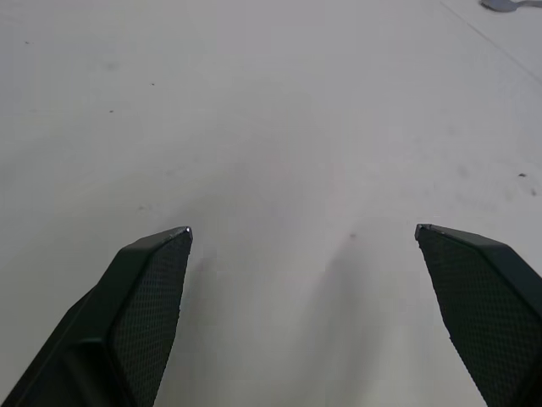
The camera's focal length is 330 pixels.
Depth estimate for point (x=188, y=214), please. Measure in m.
It's roughly 0.132 m from the lens.
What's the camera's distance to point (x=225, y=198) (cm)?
That's 14.1 cm.
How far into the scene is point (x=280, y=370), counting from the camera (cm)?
About 11.8 cm from the camera.
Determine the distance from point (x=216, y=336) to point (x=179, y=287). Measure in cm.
Roughly 3.2 cm in a straight line.
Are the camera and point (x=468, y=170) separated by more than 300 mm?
No
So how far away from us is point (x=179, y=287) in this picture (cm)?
Its depth is about 9.2 cm.
